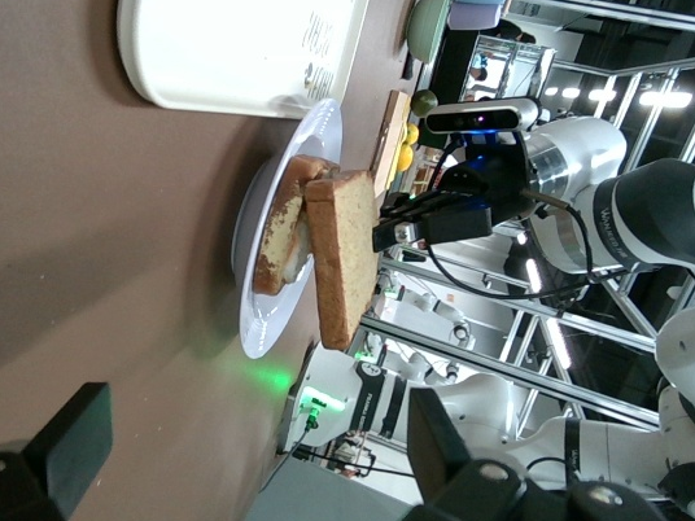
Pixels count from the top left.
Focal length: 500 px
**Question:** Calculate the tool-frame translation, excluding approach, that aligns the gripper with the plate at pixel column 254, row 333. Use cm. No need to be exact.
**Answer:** 2 to the left, 4 down

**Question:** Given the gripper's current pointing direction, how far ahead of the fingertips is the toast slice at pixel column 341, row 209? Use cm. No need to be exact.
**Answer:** 18

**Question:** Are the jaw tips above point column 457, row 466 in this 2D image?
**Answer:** yes

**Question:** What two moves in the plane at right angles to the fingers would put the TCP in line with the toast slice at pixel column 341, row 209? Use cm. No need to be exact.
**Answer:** 4 to the right, 6 up

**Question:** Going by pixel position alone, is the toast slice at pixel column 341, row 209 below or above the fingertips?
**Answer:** above

